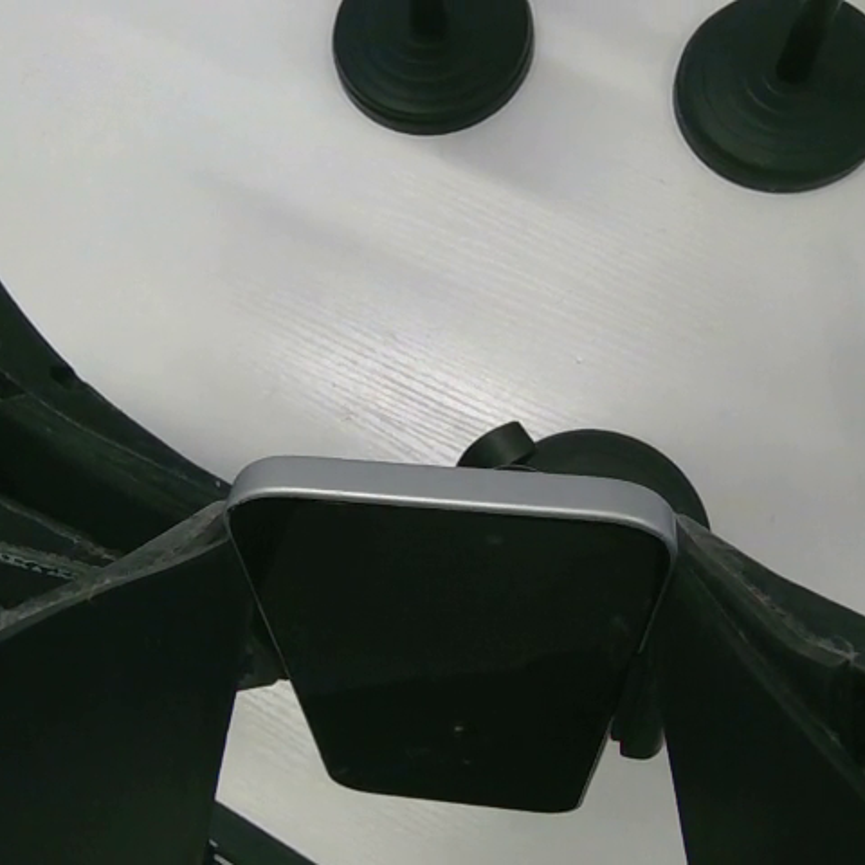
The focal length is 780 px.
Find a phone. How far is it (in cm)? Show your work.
Location: (456, 584)
Opposite edges: (266, 618), (636, 651)
Size in the image = √((636 - 266)² + (651 - 618)²) = 371 px
Physical size ≈ 6.3 cm
Distance = focal length × physical size / size in the image = 780 × 6.3 / 371 = 13.2 cm
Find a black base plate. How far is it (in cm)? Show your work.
Location: (429, 85)
Opposite edges: (337, 67), (528, 67)
Size in the image = 528 - 337 = 191 px
Physical size ≈ 10.5 cm
Distance = focal length × physical size / size in the image = 780 × 10.5 / 191 = 42.9 cm
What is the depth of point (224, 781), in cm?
38.0
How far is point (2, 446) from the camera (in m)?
0.179
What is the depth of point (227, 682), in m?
0.128
